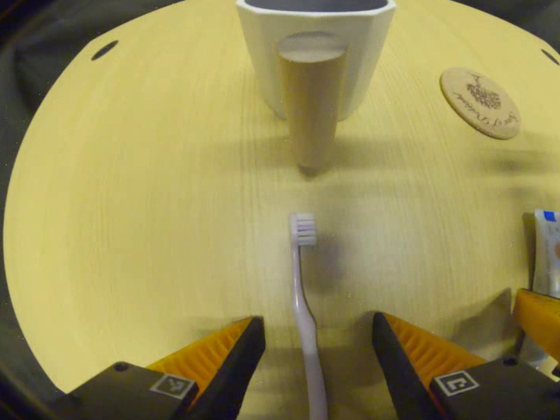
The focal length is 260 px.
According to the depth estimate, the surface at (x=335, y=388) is fourteen centimetres from the camera.
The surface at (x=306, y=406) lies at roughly fourteen centimetres from the camera.
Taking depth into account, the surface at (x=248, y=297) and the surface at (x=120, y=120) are twenty-four centimetres apart.
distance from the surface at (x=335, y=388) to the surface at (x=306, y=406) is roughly three centimetres
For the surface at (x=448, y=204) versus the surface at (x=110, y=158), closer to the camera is the surface at (x=448, y=204).
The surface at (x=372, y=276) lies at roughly sixteen centimetres from the camera.
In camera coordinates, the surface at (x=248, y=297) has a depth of sixteen centimetres.
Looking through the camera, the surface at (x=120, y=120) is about twenty-one centimetres away.
